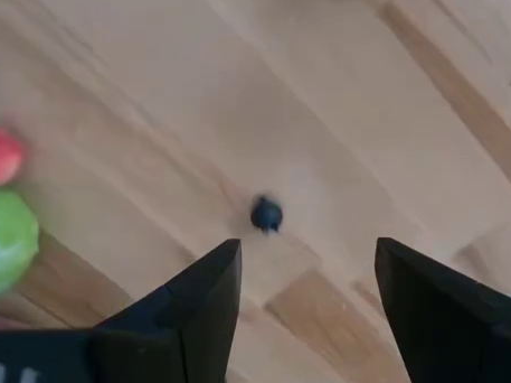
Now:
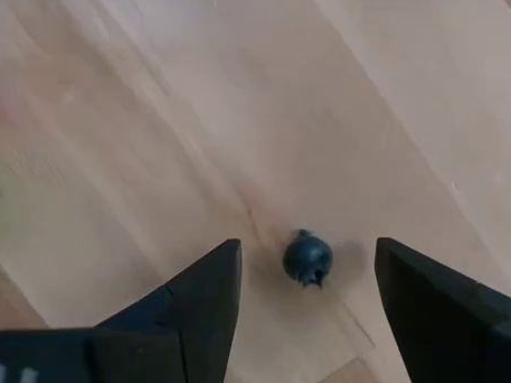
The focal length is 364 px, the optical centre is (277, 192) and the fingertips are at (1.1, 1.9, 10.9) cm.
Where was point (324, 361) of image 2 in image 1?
[287, 274]
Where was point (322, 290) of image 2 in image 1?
[279, 232]
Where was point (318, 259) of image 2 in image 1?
[273, 215]
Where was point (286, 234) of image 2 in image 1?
[251, 201]
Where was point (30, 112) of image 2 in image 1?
[58, 145]
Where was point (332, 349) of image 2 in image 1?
[293, 266]
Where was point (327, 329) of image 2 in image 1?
[287, 254]
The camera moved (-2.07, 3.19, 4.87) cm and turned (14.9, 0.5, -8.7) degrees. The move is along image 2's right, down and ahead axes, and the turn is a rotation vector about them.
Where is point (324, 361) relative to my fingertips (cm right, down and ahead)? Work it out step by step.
Same point in image 1: (287, 274)
Lens distortion: small
Without the rotation = (287, 274) rotated by (-14.9, -0.5, 8.7) degrees = (263, 382)
Parallax in x = 263 - 324 = -61 px
Pixels from centre = 263 - 277 = -14 px
Depth = (focal length * move right - pixels from centre * move ahead) / parallax = (364 * (-2.07) - (-14) * 4.87) / (-61) = (-753.48 - (-68.18)) / (-61) = -685.3 / (-61) = 11.2 cm
Right of the camera = (x - centre x) * depth / focal length = (324 - 277) * 11.2 / 364 = 1.4 cm
Down from the camera = (y - centre y) * depth / focal length = (361 - 192) * 11.2 / 364 = 5.2 cm
Offset = (right, down, depth) - fingertips = (1.4, 5.2, 11.2) - (1.1, 1.9, 10.9) = (0.3, 3.3, 0.3) cm
Would the fingertips close on that exact spot? no
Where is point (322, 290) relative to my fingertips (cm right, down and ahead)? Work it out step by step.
Same point in image 1: (279, 232)
Lens distortion: small
Without the rotation = (279, 232) rotated by (-14.9, -0.5, 8.7) degrees = (262, 332)
Parallax in x = 262 - 322 = -60 px
Pixels from centre = 262 - 277 = -15 px
Depth = (focal length * move right - pixels from centre * move ahead) / parallax = (364 * (-2.07) - (-15) * 4.87) / (-60) = (-753.48 - (-73.05)) / (-60) = -680.43 / (-60) = 11.3 cm
Right of the camera = (x - centre x) * depth / focal length = (322 - 277) * 11.3 / 364 = 1.4 cm
Down from the camera = (y - centre y) * depth / focal length = (290 - 192) * 11.3 / 364 = 3.0 cm
Offset = (right, down, depth) - fingertips = (1.4, 3.0, 11.3) - (1.1, 1.9, 10.9) = (0.3, 1.1, 0.4) cm
Would the fingertips close on that exact spot? maybe
